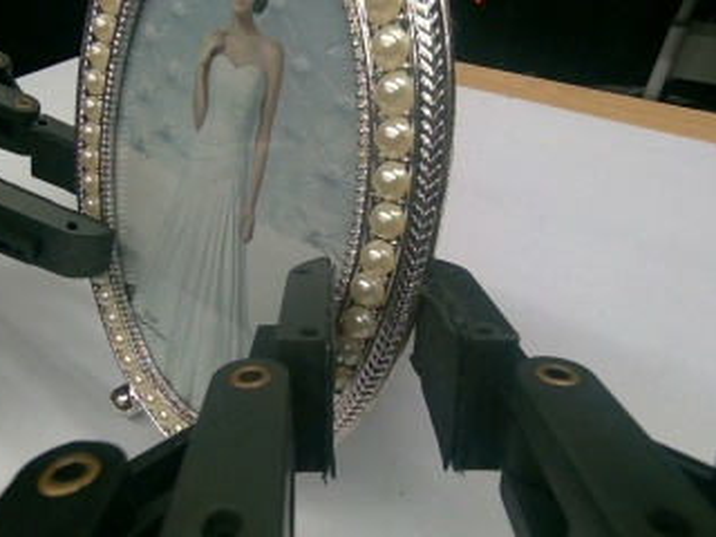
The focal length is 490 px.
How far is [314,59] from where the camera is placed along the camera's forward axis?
10.4cm

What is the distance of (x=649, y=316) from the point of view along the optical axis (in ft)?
0.71

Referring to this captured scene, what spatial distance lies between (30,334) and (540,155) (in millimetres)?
303

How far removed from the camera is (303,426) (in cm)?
7.6

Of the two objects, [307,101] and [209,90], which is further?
[209,90]

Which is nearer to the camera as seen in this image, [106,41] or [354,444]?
[106,41]

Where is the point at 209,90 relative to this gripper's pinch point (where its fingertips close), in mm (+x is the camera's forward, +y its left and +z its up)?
(23, 45, 57)

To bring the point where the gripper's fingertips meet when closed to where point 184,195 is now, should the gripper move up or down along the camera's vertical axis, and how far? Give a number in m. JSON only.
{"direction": "up", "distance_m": 0.029}

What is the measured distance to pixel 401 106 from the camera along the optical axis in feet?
0.29

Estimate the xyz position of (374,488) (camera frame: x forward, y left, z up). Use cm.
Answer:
(16.1, -0.5, -7.3)

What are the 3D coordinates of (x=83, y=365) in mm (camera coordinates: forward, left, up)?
(197, 115, -41)

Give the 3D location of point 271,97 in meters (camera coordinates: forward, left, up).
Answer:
(0.120, 0.022, 0.043)

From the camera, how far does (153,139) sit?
154 mm

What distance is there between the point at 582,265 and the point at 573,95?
23.6 cm

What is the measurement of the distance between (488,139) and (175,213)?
0.792 feet

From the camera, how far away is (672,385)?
0.19 metres

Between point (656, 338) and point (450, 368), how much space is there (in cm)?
16.9

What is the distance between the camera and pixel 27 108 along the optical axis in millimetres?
158

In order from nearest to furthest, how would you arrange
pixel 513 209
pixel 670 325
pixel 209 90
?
pixel 209 90 < pixel 670 325 < pixel 513 209

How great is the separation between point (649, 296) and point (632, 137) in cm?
15.6

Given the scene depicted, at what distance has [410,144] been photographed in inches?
3.45

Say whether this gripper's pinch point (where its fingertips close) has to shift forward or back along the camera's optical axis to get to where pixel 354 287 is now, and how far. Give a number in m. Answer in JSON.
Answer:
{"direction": "back", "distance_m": 0.019}

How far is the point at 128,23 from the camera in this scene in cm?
14.4

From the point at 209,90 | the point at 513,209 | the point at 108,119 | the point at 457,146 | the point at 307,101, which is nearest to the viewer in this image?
the point at 307,101

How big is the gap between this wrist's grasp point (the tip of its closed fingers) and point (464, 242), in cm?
15.2

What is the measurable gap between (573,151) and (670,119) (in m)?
0.12

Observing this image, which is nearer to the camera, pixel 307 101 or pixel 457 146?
pixel 307 101
